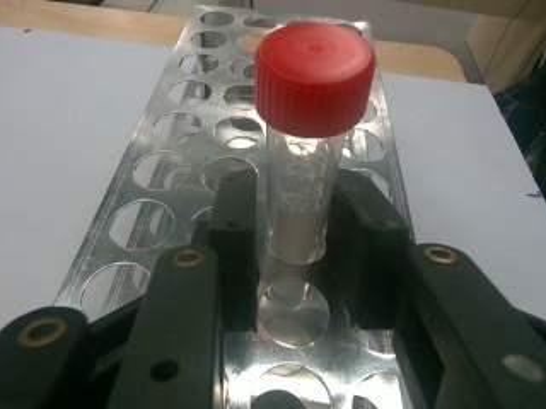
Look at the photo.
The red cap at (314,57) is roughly 1.7 cm across.
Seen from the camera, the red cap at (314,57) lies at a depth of 5.5 cm.
